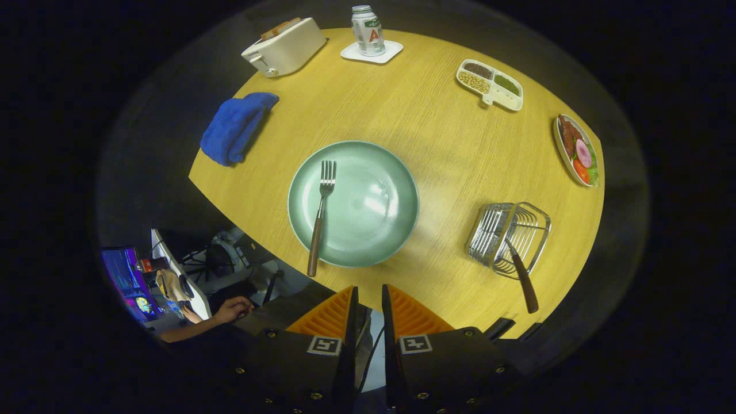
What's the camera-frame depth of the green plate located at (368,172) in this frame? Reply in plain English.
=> The depth is 28.2 centimetres.
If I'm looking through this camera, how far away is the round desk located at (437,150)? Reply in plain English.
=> That's 27.6 centimetres.
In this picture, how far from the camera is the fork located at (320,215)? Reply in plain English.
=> Looks like 27.3 centimetres.
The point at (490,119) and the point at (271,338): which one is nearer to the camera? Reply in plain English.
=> The point at (271,338).
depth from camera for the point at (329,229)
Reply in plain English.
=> Estimated at 28.7 centimetres.
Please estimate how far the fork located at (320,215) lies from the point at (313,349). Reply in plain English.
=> approx 22.9 centimetres
